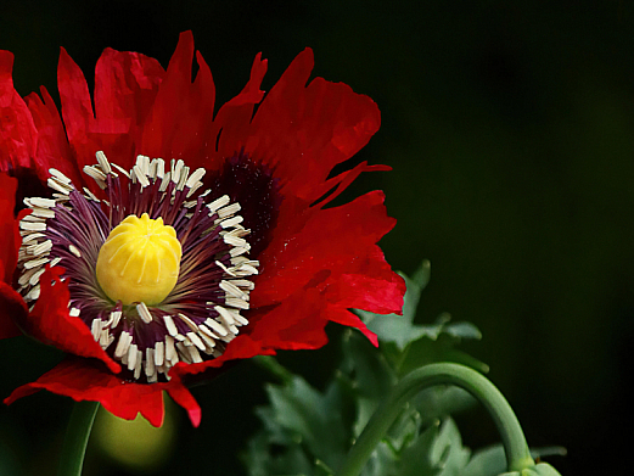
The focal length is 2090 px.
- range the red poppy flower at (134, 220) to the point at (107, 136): 2 cm
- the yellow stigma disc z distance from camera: 36 cm
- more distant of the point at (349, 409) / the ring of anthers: the point at (349, 409)
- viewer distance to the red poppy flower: 36 cm
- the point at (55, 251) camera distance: 36 cm
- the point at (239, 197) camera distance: 37 cm
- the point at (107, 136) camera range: 38 cm
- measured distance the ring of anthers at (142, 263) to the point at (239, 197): 3 cm
